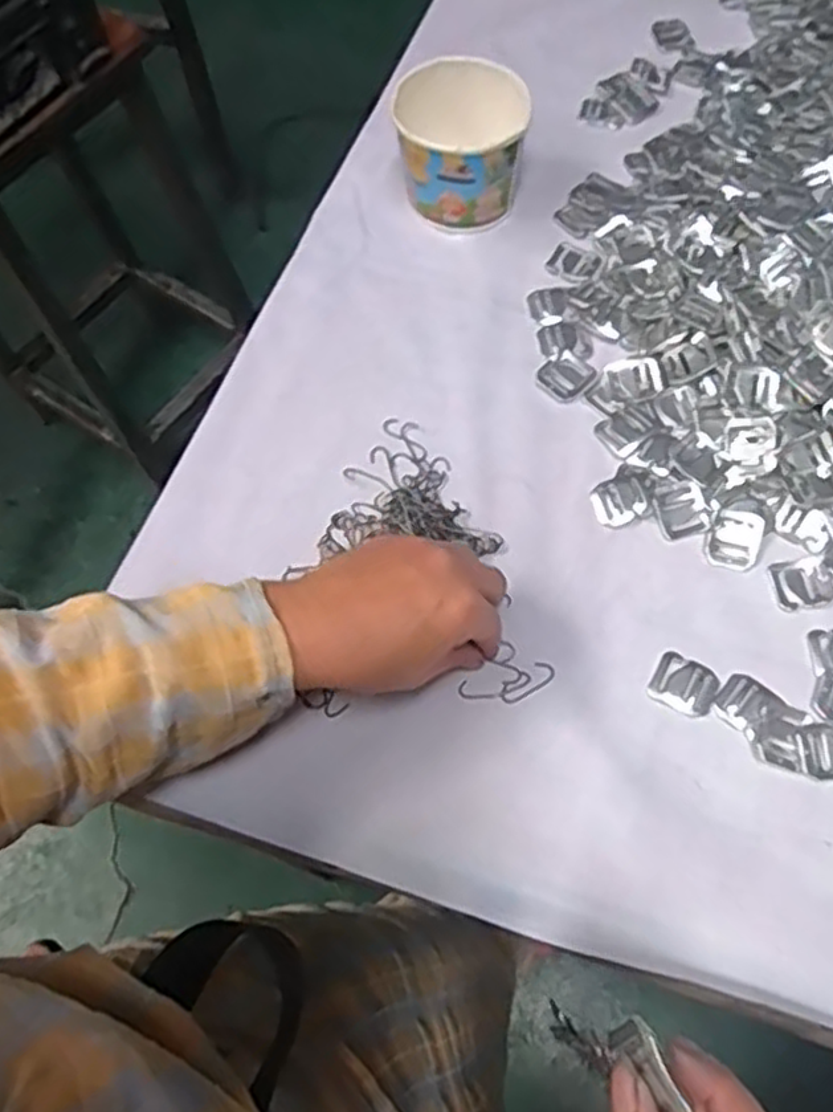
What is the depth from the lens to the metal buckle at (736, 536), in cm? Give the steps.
Edge pixels: (736, 504), (736, 570)
Real size parallel to the image plane: about 4.0 cm
Size in the image = 570 - 504 = 66 px
Focal length: about 830 px
Depth = focal length * real size / size in the image = 830 * 4.0 / 66 = 50.3 cm
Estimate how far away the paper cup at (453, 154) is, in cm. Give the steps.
Edge pixels: (461, 55), (461, 231)
Real size parallel to the image plane: about 12.3 cm
Size in the image = 231 - 55 = 176 px
Depth = focal length * real size / size in the image = 830 * 12.3 / 176 = 58.0 cm
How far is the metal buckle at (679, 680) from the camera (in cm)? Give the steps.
Edge pixels: (654, 669), (715, 699)
Real size parallel to the image plane: about 3.8 cm
Size in the image = sqrt((715 - 654)^2 + (699 - 669)^2) = 68 px
Depth = focal length * real size / size in the image = 830 * 3.8 / 68 = 46.4 cm
